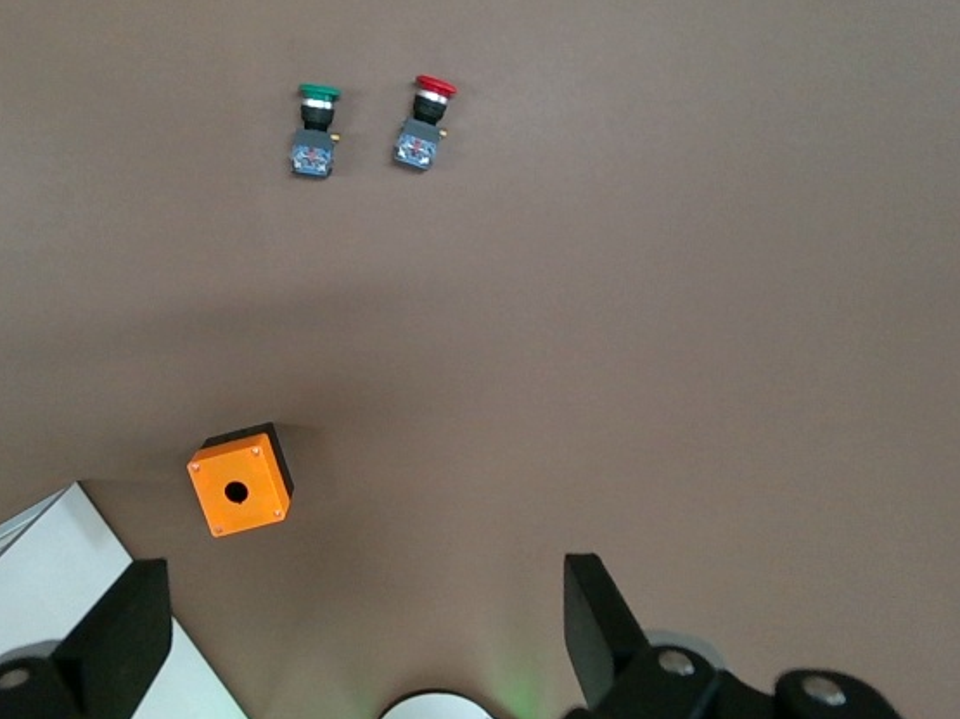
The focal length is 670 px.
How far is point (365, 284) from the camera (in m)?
0.646
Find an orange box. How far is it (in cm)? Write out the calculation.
Position in the image: (241, 477)
Opposite edges: (226, 435), (257, 526)
Apparent span = sqrt((257 - 226)^2 + (526 - 435)^2) = 96 px
Physical span: about 9.4 cm
Depth = focal length * physical span / apparent span = 670 * 9.4 / 96 = 65.6 cm
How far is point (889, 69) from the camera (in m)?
0.609
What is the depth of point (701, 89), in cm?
61.2
